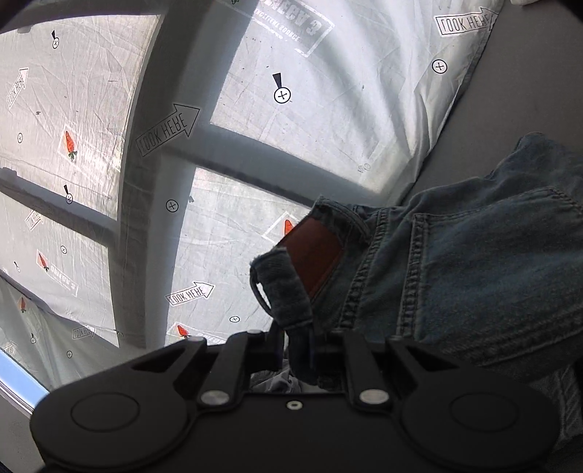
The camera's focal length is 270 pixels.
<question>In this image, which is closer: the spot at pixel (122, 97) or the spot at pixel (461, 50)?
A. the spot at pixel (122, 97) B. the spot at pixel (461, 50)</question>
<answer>B</answer>
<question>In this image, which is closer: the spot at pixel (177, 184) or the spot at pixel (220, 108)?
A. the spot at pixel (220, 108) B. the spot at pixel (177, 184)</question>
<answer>A</answer>
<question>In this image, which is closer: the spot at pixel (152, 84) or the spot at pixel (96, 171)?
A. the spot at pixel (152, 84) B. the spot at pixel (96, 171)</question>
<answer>A</answer>
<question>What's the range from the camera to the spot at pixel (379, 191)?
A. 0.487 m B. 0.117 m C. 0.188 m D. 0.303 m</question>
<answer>A</answer>
